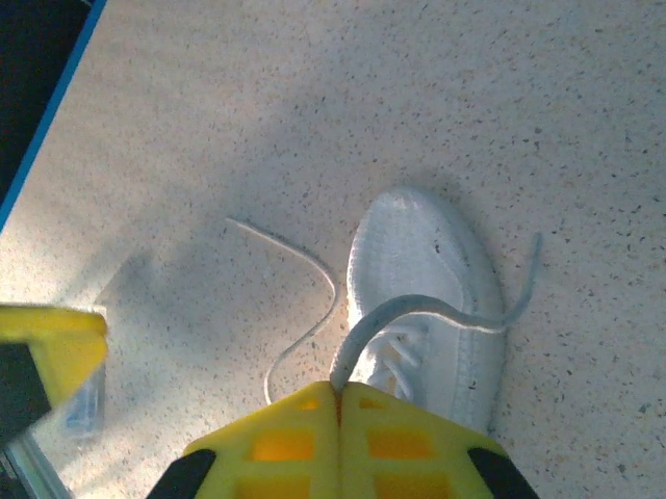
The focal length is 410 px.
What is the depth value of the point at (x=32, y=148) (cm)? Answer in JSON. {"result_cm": 59.8}
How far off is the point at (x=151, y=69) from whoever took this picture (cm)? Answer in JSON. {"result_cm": 47.4}
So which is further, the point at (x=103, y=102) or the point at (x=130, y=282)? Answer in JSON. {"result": "point at (x=103, y=102)"}
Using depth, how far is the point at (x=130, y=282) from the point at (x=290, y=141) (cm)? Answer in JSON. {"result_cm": 22.0}
